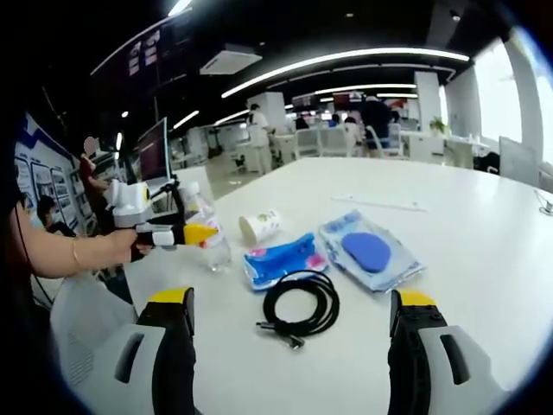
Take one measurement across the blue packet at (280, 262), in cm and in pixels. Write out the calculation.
Actual span ≈ 13.0 cm
Endpoints: (246, 274), (317, 250)
Span in pixels = √((317 − 246)² + (274 − 250)²) = 75 px
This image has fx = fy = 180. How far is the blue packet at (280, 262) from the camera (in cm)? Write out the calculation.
Depth = focal length × actual span / span in pixels = 180 × 13.0 / 75 = 31.2 cm
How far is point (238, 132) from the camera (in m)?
5.30
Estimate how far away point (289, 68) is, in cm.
350.2
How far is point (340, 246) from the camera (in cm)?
33.2
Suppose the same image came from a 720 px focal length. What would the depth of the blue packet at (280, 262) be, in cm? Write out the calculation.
Depth = focal length × actual span / span in pixels = 720 × 13.0 / 75 = 124.8 cm
